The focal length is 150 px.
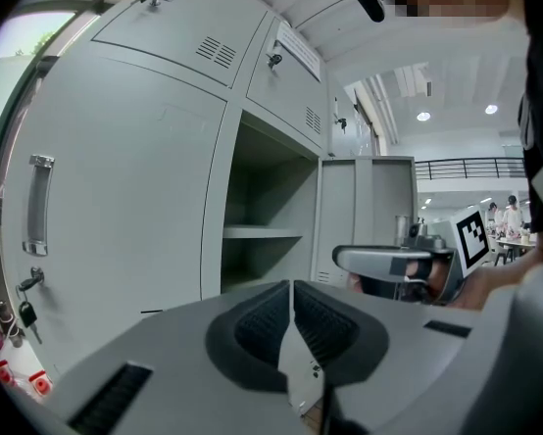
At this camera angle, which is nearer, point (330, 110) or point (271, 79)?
point (271, 79)

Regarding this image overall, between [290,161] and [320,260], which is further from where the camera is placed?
[290,161]

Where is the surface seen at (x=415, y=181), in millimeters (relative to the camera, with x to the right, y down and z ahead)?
(358, -86, 265)

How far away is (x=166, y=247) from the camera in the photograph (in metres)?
0.171

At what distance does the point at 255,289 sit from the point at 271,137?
1.025 ft

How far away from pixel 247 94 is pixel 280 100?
0.303 ft

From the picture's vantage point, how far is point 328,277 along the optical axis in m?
0.375

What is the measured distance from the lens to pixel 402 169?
0.926ft

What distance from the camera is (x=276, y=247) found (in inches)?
20.33

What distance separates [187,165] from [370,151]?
1.125 m

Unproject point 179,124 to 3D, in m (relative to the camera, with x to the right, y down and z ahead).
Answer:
(-0.129, -0.123, 0.167)

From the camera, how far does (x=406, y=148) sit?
4204 mm

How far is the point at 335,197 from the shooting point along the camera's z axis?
0.373 metres

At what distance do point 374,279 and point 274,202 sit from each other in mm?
421

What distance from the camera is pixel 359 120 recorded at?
0.733 meters

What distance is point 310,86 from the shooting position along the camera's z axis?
34.9 cm

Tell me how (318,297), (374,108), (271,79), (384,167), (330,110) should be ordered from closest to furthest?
(318,297) < (271,79) < (384,167) < (330,110) < (374,108)

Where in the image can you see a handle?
(35, 205)
